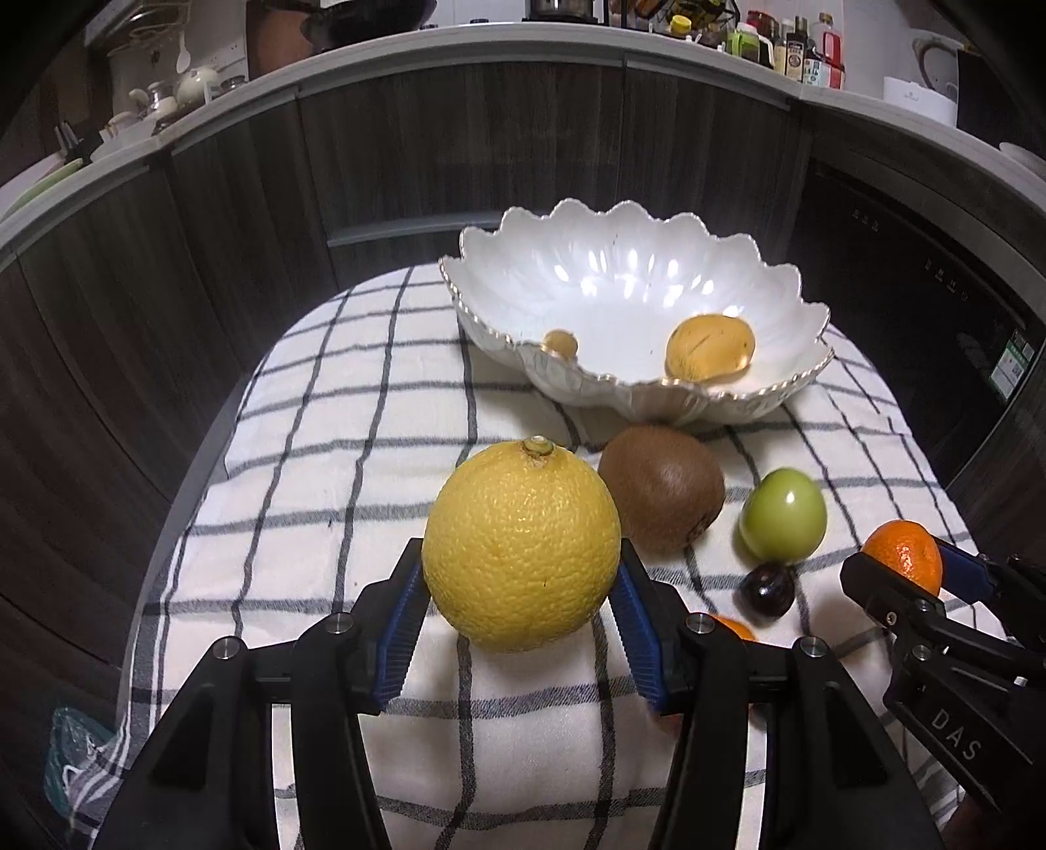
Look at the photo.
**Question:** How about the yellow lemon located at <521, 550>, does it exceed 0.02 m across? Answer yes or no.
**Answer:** yes

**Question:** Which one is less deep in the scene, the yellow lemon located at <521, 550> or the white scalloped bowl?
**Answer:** yellow lemon

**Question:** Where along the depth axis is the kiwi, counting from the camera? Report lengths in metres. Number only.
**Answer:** 0.162

